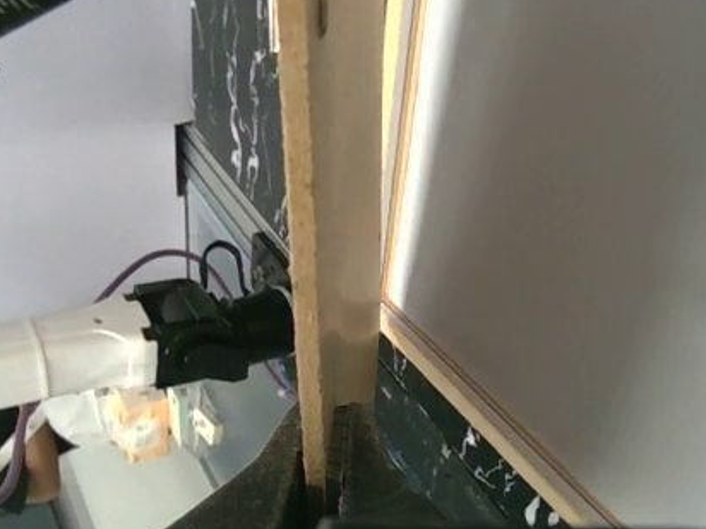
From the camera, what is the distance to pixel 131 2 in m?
0.755

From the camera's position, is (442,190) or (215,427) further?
(215,427)

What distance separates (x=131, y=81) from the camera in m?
0.803

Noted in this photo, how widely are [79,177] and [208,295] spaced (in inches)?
11.89

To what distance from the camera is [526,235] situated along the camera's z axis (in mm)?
394

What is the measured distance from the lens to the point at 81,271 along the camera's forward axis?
0.906 m

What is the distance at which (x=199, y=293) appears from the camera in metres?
0.622

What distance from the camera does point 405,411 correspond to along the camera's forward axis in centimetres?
55.1

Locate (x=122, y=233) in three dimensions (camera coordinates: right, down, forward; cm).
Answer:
(-27.7, -3.5, 90.4)

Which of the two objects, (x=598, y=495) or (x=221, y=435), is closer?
(x=598, y=495)

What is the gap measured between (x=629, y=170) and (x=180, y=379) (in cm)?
40.0

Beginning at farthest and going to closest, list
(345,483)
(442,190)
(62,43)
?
(62,43)
(442,190)
(345,483)

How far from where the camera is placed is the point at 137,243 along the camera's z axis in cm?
92.3

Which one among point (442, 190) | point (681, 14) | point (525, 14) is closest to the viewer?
point (681, 14)

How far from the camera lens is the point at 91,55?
766mm

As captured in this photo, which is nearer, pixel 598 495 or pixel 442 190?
pixel 598 495

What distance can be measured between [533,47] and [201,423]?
31.94 inches

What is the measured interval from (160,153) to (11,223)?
18.0 cm

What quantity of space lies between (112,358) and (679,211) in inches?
16.61

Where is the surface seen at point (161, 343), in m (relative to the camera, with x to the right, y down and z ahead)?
(-0.149, 0.063, 0.581)

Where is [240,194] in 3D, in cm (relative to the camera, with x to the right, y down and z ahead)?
(-11.3, -6.9, 76.2)

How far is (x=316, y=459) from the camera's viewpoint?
0.102 metres

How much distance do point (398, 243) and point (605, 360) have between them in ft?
0.596
